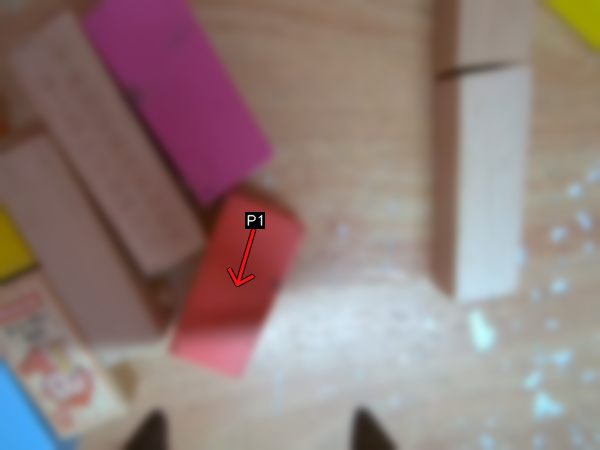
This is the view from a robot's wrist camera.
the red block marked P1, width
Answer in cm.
2.9 cm.
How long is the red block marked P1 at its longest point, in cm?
6.1 cm.
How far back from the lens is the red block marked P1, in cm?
11.5 cm.
